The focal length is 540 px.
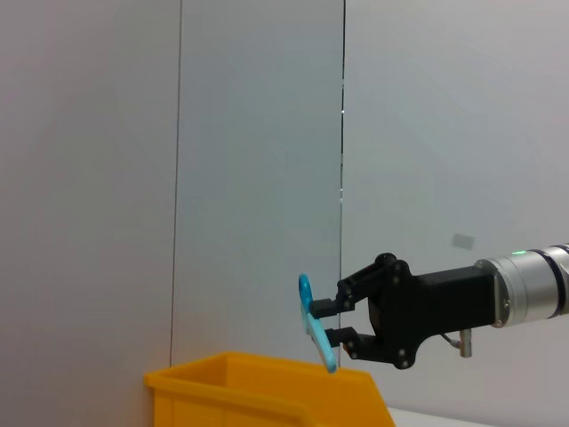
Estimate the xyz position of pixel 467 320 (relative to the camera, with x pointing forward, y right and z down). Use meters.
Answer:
(0.397, 0.137, 0.076)

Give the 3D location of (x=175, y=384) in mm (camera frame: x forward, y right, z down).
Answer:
(520, -98, 161)

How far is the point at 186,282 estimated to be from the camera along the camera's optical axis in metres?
0.592

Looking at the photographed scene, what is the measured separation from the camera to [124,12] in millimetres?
511

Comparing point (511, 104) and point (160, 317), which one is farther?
point (511, 104)

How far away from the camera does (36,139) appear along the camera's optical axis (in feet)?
1.434

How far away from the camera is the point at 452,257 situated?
825 millimetres

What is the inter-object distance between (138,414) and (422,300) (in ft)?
1.016

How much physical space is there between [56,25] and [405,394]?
704 millimetres

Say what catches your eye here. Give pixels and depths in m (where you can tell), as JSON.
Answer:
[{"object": "scissors", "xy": [315, 324]}, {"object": "yellow trash can", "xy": [259, 397], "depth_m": 0.471}]

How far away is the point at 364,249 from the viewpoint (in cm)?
89.1

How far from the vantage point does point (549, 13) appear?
78.1 cm

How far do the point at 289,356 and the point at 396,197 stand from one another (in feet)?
0.996

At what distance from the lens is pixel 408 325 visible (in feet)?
1.291

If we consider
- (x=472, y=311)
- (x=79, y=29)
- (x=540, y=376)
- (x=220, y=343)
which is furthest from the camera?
(x=540, y=376)

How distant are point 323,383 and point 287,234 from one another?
0.813 ft

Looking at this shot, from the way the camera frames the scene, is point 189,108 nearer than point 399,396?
Yes

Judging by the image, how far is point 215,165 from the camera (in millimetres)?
632
